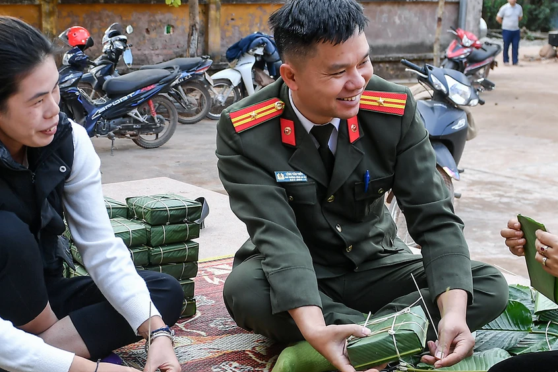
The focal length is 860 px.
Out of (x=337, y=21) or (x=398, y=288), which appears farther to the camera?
(x=398, y=288)

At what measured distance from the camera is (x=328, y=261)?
246cm

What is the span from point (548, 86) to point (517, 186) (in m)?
6.79

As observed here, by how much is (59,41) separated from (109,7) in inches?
32.5

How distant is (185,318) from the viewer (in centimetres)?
270

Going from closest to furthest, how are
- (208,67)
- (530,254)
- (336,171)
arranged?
(530,254)
(336,171)
(208,67)

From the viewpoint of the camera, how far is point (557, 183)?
5525 millimetres

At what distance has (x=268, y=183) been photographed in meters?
2.29

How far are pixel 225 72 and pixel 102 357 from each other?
562 centimetres

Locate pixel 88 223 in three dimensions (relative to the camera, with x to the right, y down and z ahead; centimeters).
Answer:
(-48, 9, 213)

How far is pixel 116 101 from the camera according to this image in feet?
20.3

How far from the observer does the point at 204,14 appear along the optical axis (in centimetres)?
1038

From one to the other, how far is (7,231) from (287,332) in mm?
803

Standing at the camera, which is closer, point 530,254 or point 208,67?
point 530,254

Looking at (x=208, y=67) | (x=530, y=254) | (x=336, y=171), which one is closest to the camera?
(x=530, y=254)

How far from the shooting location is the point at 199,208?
2680 millimetres

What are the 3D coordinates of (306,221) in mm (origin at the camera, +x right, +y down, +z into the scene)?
(73, 102, 2410)

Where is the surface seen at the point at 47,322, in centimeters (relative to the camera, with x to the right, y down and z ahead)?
(-59, 35, 212)

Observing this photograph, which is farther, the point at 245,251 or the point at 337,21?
the point at 245,251

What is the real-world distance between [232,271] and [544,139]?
5463 millimetres

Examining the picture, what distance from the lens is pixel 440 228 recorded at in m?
2.32

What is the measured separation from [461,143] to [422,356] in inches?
75.1

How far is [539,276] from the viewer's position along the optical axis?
2025mm
